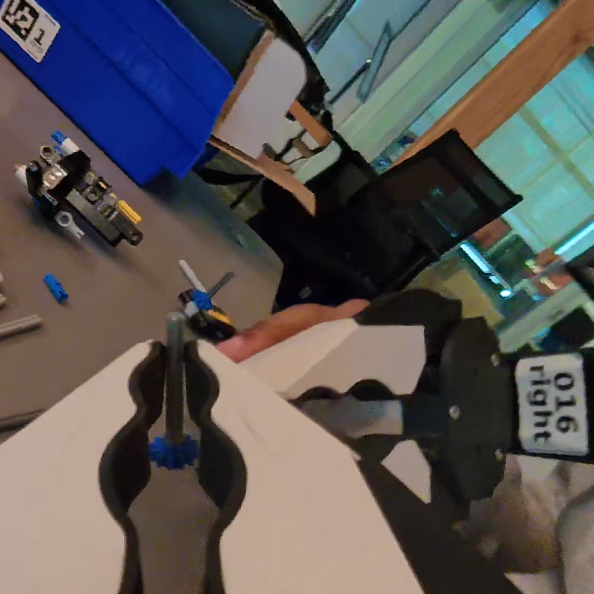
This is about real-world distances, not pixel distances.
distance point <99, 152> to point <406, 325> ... 32.5 centimetres
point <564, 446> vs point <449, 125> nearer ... point <564, 446>
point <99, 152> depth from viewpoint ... 46.2 centimetres
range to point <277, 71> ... 50.5 centimetres
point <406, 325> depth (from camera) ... 22.6 centimetres
